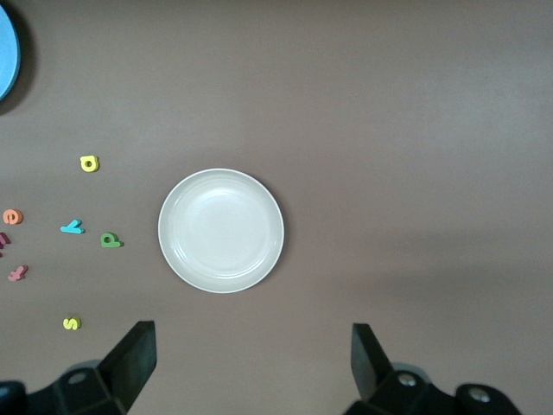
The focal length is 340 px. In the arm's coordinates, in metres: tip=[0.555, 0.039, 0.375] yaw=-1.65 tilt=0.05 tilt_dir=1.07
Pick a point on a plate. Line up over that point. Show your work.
Plate: at (221, 224)
Going straight down, the gripper lands at: (281, 226)
Gap right in the picture ≈ -0.097 m
Gap up in the picture ≈ 0.000 m
Picture right, in the arm's axes = (cos(yaw), sin(yaw)) = (cos(-1.65), sin(-1.65)) = (-0.079, -0.997)
Picture up, in the arm's axes = (-sin(yaw), cos(yaw)) = (0.997, -0.079)
Move = gap right × picture right + gap up × picture up = -0.097 × (-0.079, -0.997) + 0.000 × (0.997, -0.079) = (0.008, 0.097) m
New position = tip + move = (0.555, 0.039) + (0.008, 0.097) = (0.563, 0.136) m
Distance to move = √(0.008² + 0.097²) = 0.097 m
Lined up before the move (within 0.02 m)? 0.097 ≥ 0.02, so no
